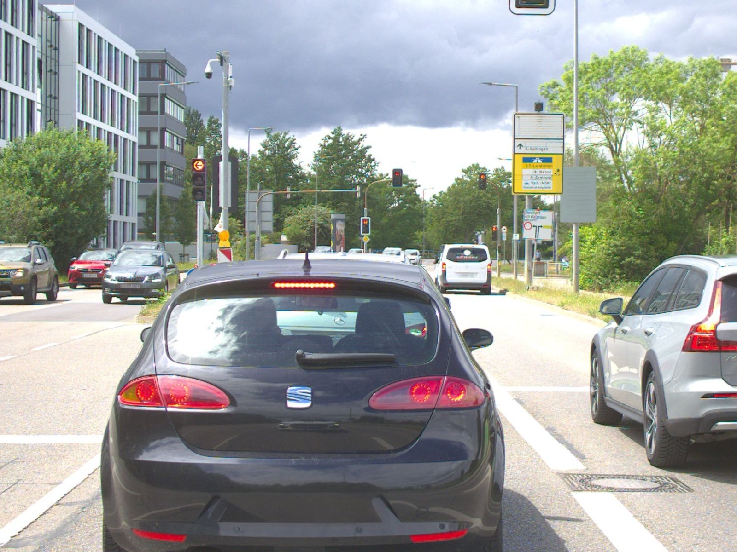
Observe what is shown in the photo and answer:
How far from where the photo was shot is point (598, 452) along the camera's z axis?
469 inches

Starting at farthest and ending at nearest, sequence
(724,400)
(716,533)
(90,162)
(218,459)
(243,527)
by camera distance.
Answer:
1. (90,162)
2. (724,400)
3. (716,533)
4. (218,459)
5. (243,527)

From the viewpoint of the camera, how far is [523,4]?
2169cm

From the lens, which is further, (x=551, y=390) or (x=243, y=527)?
(x=551, y=390)

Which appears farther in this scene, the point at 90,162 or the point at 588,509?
the point at 90,162

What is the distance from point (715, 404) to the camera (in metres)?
10.00

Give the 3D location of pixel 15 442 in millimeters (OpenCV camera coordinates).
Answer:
(-2721, 1280, 12185)

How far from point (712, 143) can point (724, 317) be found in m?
70.3

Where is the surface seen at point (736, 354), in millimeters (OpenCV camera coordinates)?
(2350, 499, 10074)

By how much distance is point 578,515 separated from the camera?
9.04 metres

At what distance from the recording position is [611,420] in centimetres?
1374

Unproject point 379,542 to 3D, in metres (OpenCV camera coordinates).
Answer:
(0.05, 1.04, 6.20)

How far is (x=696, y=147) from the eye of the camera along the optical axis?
7809 centimetres

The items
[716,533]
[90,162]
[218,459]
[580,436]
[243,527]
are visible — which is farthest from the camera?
[90,162]

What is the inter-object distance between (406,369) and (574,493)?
11.0 feet

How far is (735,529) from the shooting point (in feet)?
28.5

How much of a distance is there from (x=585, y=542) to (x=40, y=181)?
53550 mm

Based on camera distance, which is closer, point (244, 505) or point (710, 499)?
point (244, 505)

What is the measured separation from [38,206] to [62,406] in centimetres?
4074

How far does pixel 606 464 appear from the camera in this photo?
11181 mm

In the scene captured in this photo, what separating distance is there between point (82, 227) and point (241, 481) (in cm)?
5630

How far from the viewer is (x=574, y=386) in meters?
18.0

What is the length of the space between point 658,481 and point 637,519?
1.68m
